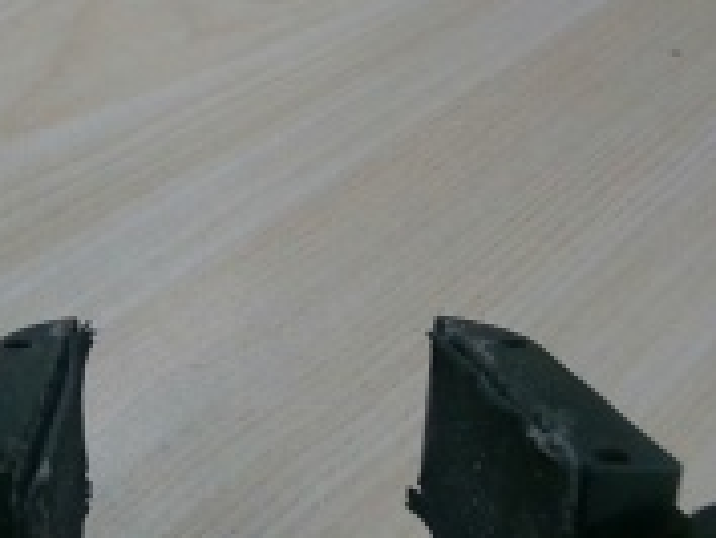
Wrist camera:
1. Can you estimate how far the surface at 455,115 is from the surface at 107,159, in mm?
87 millimeters.
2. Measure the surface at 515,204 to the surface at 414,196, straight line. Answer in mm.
25 millimeters.
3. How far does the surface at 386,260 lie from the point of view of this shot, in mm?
192 millimeters.
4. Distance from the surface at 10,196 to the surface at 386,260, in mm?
80 millimeters.
